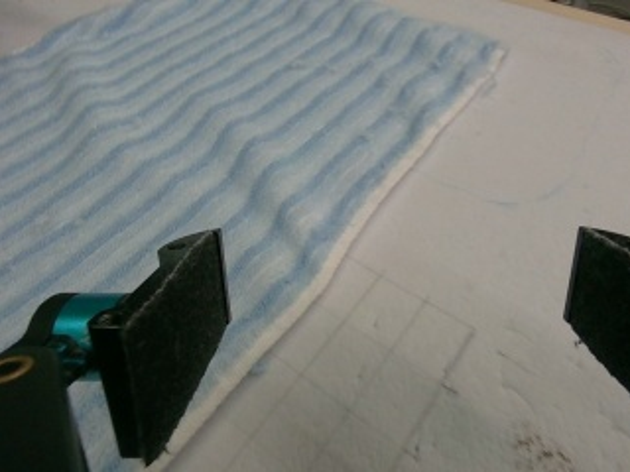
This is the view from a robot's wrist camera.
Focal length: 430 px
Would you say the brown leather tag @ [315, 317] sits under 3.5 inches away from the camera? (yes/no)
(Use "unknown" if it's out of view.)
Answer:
unknown
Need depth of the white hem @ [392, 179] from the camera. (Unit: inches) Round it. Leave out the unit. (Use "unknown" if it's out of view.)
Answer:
8
